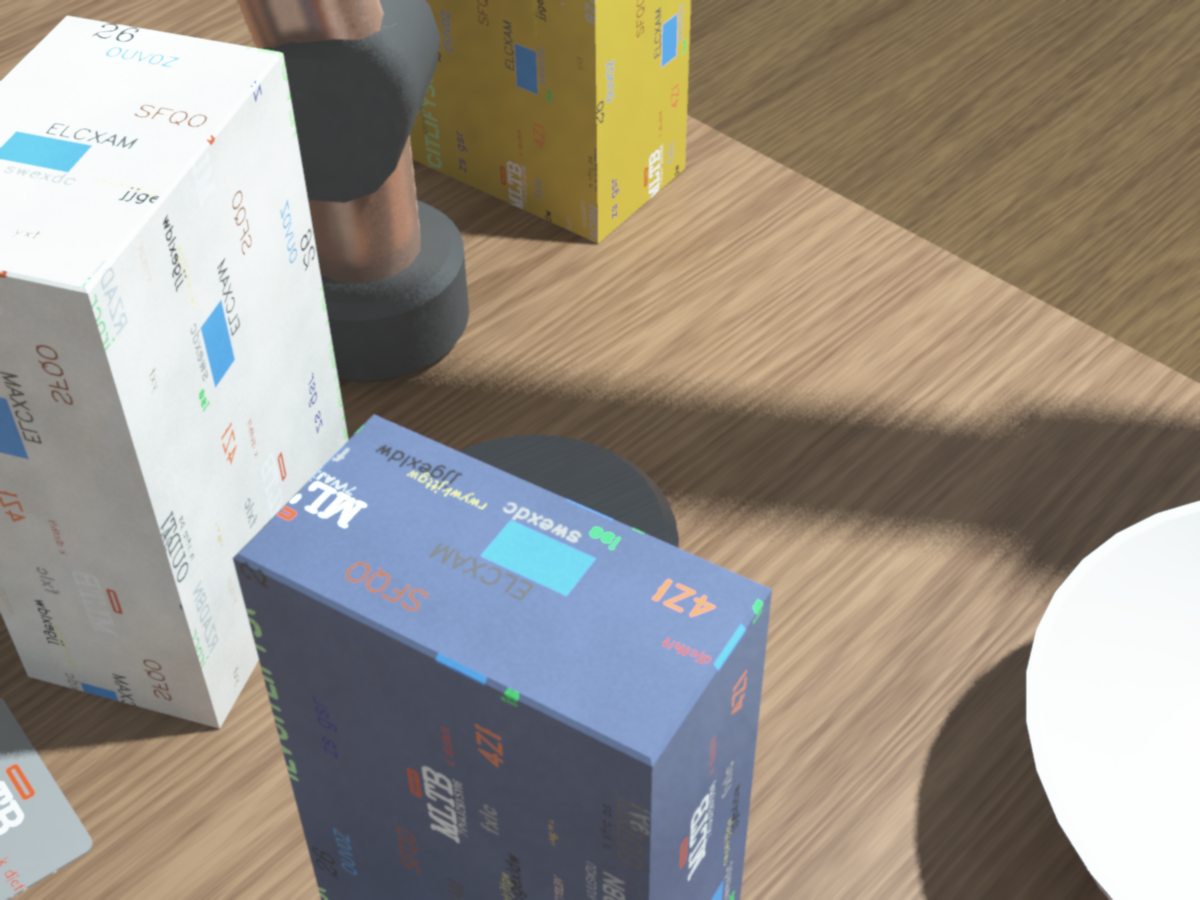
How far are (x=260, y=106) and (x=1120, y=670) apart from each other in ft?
0.893

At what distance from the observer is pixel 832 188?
184.1 cm

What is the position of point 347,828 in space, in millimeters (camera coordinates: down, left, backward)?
(74, 49, -322)

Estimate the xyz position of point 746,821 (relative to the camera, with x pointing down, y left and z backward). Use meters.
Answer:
(0.072, -0.028, -0.317)

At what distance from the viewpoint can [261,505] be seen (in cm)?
45.8

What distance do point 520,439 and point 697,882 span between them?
0.214 m

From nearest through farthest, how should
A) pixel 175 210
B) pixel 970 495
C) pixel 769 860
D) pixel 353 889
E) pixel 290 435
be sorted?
pixel 353 889
pixel 175 210
pixel 769 860
pixel 290 435
pixel 970 495

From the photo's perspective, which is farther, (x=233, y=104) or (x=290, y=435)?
(x=290, y=435)

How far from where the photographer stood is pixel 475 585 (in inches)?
10.57

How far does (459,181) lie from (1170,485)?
11.34 inches

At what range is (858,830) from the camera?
17.27 inches

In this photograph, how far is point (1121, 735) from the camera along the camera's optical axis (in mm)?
444

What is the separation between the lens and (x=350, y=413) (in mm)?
551

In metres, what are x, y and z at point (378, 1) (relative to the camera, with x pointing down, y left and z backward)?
(-0.135, 0.067, -0.495)

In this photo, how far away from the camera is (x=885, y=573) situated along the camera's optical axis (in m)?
0.501

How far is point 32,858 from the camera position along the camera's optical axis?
0.434m

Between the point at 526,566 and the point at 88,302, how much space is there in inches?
5.30

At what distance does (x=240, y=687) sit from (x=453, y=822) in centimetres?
19.2

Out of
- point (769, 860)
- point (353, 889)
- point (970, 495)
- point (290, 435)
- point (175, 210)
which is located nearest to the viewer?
point (353, 889)

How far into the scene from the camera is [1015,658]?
0.478 m

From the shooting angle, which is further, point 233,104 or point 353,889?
point 233,104

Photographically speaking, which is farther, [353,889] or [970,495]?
[970,495]

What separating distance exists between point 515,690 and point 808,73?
183.7cm
